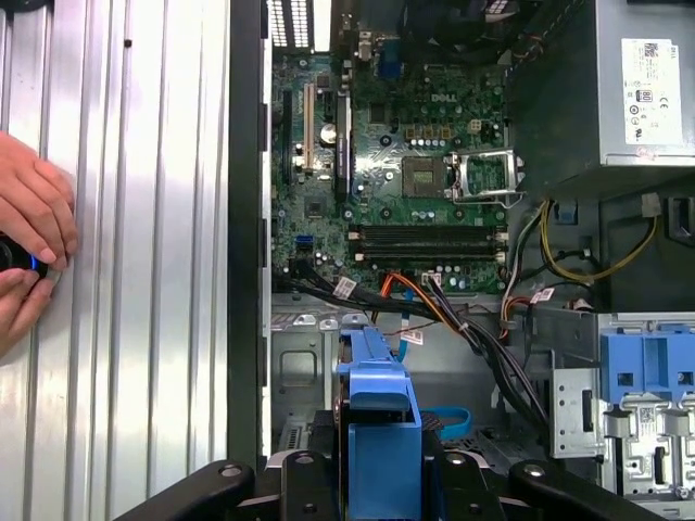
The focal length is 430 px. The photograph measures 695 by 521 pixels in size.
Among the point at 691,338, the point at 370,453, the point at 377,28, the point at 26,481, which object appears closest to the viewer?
the point at 370,453

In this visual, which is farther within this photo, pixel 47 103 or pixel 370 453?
pixel 47 103

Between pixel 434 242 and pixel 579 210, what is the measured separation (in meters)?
0.17

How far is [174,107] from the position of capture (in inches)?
17.94

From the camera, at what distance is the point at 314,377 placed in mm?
448

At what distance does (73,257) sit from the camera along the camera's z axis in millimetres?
442

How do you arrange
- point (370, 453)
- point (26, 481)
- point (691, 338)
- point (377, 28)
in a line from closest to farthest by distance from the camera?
point (370, 453) → point (691, 338) → point (377, 28) → point (26, 481)

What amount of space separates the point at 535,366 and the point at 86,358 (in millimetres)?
446

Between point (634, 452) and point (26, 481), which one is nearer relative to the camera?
point (634, 452)

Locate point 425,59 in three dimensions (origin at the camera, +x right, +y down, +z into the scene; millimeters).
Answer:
(76, -198, 406)

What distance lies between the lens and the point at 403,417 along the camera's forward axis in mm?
128

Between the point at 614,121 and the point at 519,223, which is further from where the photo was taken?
the point at 519,223

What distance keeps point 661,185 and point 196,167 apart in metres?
0.44

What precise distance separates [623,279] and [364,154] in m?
0.29

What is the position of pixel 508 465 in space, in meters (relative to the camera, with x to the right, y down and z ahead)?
(0.143, 0.174, 0.374)

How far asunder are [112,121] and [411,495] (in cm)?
47.7

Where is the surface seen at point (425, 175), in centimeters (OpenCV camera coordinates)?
(8.3, -9.5, 44.6)

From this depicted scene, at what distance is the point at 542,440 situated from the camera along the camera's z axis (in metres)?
0.33

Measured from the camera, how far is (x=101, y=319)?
1.446ft

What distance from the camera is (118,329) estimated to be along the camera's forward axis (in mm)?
441

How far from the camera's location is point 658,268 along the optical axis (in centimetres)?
37.6

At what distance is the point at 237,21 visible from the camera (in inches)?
11.07

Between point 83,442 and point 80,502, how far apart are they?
6.0cm
